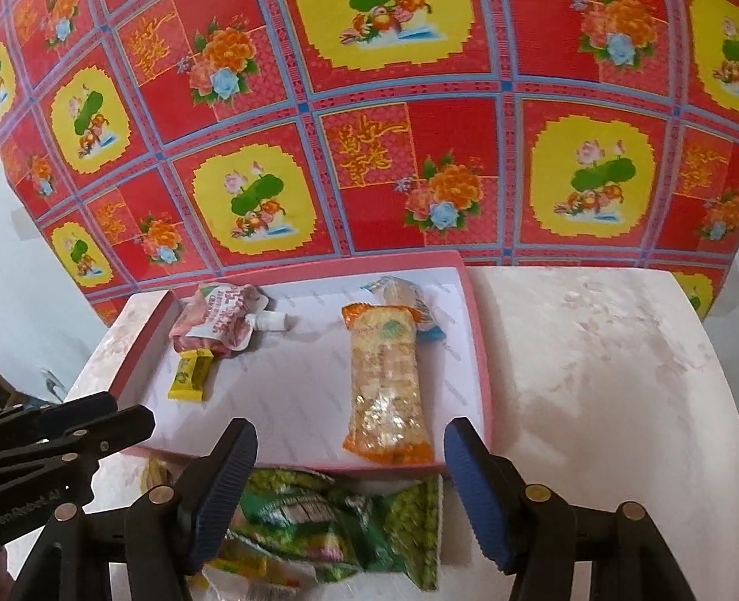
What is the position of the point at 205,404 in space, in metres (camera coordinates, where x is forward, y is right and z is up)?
(0.237, -0.124, -0.077)

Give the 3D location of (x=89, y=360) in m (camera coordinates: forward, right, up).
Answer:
(0.309, -0.323, -0.062)

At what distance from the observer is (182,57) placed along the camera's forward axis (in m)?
0.20

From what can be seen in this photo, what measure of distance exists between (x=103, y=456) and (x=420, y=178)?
276 mm

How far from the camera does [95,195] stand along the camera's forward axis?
0.960ft

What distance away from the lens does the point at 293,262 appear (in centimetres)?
33.8

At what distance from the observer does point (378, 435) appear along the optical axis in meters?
0.19

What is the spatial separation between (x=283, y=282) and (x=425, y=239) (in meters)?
0.13

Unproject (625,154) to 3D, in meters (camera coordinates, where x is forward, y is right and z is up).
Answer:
(0.205, 0.200, 0.119)

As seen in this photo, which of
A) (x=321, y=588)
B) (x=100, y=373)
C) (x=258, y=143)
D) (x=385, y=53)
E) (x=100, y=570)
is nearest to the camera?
(x=100, y=570)

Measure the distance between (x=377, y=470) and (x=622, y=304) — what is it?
0.761ft

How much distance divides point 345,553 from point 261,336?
19.6 cm

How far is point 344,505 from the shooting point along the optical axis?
0.473 feet

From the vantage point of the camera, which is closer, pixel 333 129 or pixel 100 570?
pixel 100 570

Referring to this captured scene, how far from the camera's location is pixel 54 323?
51.8cm

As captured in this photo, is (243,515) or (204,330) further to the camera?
(204,330)

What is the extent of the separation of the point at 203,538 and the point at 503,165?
280mm

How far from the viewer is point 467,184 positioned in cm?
26.1

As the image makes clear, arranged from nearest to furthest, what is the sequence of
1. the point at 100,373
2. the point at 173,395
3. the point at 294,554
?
1. the point at 294,554
2. the point at 173,395
3. the point at 100,373

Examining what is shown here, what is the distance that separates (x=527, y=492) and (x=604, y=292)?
24.5 cm

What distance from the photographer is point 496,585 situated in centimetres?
12.1

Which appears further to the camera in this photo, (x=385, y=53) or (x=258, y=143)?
(x=258, y=143)

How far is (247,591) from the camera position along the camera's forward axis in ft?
0.36
